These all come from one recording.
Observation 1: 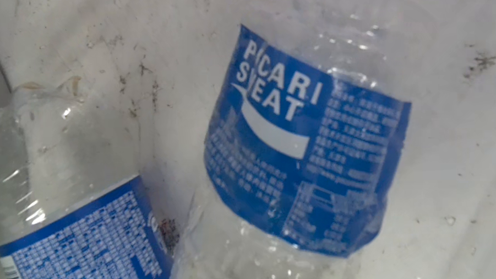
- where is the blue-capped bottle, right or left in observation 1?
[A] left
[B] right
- [A]
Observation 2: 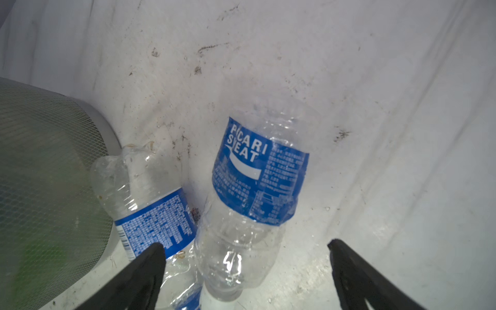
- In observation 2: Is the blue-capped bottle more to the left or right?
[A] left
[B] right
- [A]
